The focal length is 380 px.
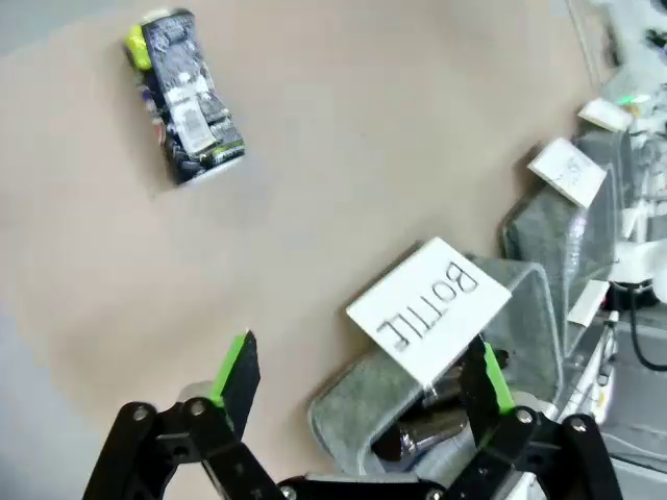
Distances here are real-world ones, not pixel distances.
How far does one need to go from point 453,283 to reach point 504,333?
188 mm

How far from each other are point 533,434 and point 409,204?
0.307 m

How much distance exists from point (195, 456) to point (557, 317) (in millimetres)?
496

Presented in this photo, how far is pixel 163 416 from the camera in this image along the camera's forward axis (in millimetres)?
97

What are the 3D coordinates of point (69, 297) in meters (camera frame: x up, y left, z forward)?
(-0.028, 0.177, 0.209)

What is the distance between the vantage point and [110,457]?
0.077 metres

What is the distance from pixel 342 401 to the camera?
30.8cm

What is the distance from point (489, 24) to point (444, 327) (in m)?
0.453

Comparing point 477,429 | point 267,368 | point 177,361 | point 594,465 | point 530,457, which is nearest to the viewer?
point 594,465

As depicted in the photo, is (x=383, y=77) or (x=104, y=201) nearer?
(x=104, y=201)

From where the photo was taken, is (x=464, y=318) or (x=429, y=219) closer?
(x=464, y=318)

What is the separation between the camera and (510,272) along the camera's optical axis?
366 mm

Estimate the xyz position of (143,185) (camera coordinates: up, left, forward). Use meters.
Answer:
(0.048, 0.130, 0.234)

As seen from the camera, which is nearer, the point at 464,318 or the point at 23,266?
the point at 23,266

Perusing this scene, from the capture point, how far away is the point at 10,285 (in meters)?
0.183

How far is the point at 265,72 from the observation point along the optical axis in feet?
0.908

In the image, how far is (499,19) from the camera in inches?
18.74

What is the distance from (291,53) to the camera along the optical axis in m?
0.288

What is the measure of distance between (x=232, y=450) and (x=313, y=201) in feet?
0.814

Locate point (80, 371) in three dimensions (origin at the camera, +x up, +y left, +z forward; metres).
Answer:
(-0.081, 0.177, 0.215)

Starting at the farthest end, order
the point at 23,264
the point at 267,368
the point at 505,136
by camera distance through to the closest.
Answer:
the point at 505,136, the point at 267,368, the point at 23,264

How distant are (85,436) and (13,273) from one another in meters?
0.130

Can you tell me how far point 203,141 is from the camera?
211 millimetres
